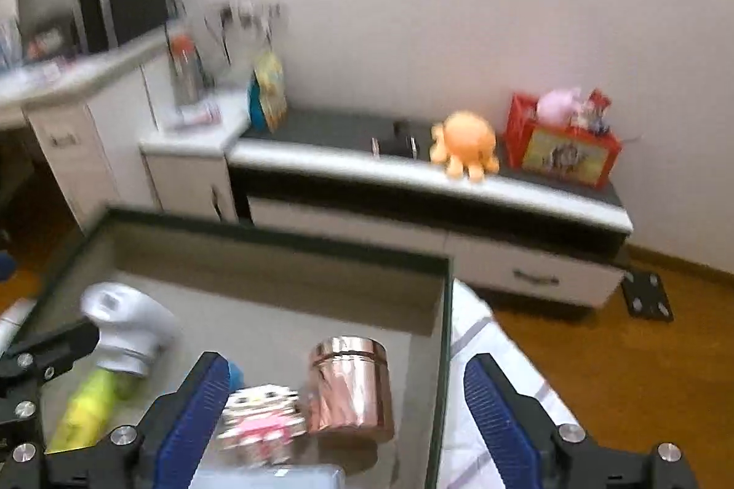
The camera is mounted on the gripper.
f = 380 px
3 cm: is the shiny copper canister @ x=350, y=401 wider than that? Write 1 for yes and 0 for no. 1
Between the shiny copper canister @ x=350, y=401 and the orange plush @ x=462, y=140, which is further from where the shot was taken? The orange plush
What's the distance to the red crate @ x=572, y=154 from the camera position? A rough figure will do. 0.92 m
